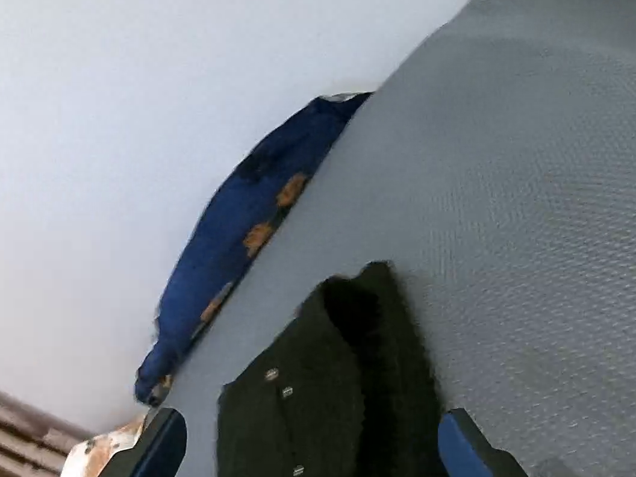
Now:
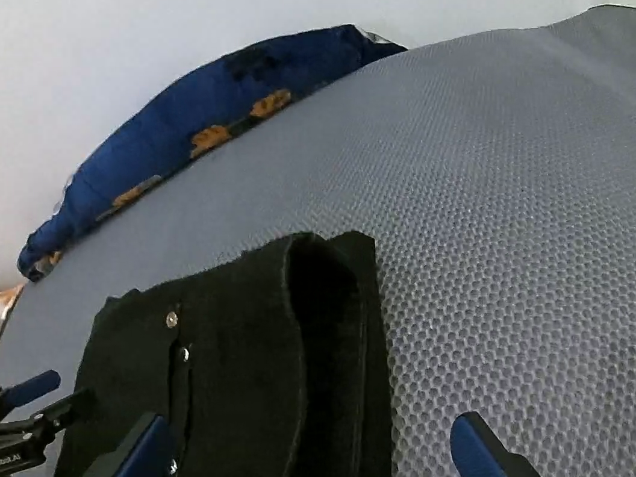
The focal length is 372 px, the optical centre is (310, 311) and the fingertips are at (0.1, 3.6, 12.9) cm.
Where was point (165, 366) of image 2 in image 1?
[275, 410]
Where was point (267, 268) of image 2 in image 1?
[313, 310]
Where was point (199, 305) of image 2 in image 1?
[285, 355]
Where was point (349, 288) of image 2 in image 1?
[375, 305]
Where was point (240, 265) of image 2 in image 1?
[299, 316]
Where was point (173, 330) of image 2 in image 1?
[274, 382]
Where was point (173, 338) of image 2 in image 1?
[275, 389]
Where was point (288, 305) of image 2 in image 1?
[335, 330]
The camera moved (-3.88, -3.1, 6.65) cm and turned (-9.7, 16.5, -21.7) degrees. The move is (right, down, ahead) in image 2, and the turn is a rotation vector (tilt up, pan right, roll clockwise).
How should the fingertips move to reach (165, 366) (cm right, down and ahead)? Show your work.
In image 1: (275, 410)
Lens distortion: small
Without the rotation = (275, 410) rotated by (9.7, -16.5, 21.7) degrees = (140, 310)
Disparity in y = 310 - 366 = -56 px
Pixels from centre = 310 - 311 = -1 px
Depth = (focal length * move down - pixels from centre * move ahead) / disparity = (372 * (-3.1) - (-1) * 6.65) / (-56) = (-1153.2 - (-6.65)) / (-56) = -1146.55 / (-56) = 20.5 cm
Right of the camera ~ -8.5 cm
Down from the camera ~ 3.2 cm
Offset = (right, down, depth) - fingertips = (-8.5, 3.2, 20.5) - (0.1, 3.6, 12.9) = (-8.6, -0.4, 7.6) cm
Between the fingers? no
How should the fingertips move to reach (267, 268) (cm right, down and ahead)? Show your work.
In image 1: (313, 310)
Lens distortion: small
Without the rotation = (313, 310) rotated by (9.7, -16.5, 21.7) degrees = (217, 226)
Disparity in x = 217 - 267 = -50 px
Pixels from centre = 217 - 310 = -93 px
Depth = (focal length * move right - pixels from centre * move ahead) / disparity = (372 * (-3.88) - (-93) * 6.65) / (-50) = (-1443.36 - (-618.45)) / (-50) = -824.91 / (-50) = 16.5 cm
Right of the camera = (x - centre x) * depth / focal length = (267 - 310) * 16.5 / 372 = -1.9 cm
Down from the camera = (y - centre y) * depth / focal length = (268 - 311) * 16.5 / 372 = -1.9 cm
Offset = (right, down, depth) - fingertips = (-1.9, -1.9, 16.5) - (0.1, 3.6, 12.9) = (-2.0, -5.5, 3.6) cm
Between the fingers? no
